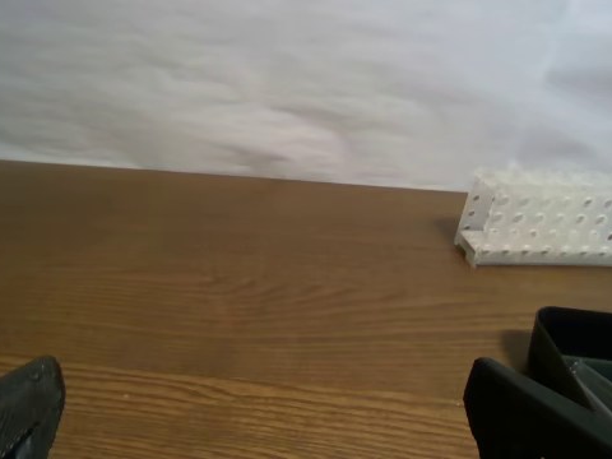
To be in line with the white perforated rack at (543, 217), the fingertips should slide 0.270 m to the right.
In the pointing direction, the distance still to close between the jaws and the white perforated rack at (543, 217) is 0.332 m.
